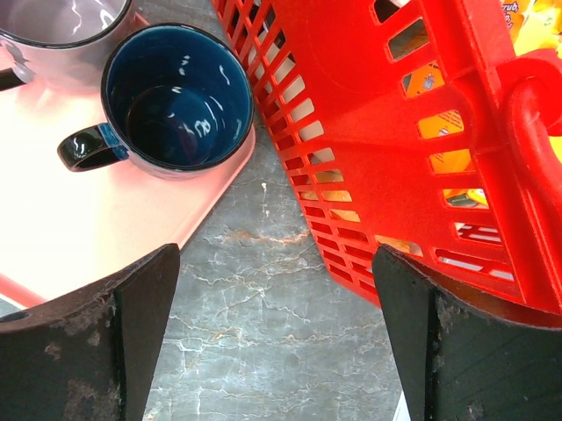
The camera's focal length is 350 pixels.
quick one: does the navy mug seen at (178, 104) move right or left to get to the red basket seen at (332, 72)?
(A) left
(B) right
Answer:
B
quick one: does the pink rectangular tray seen at (75, 227) move right or left to get to the navy mug?
(A) left
(B) right
Answer:
B
After a forward step of 4 centimetres, would the gripper's fingertips sit short of the pink rectangular tray seen at (75, 227)?
(A) Yes
(B) No
Answer:
A
Camera-relative depth: does the navy mug move closer or farther to get to the red basket seen at (332, 72)?
(A) farther
(B) closer
Answer:
B
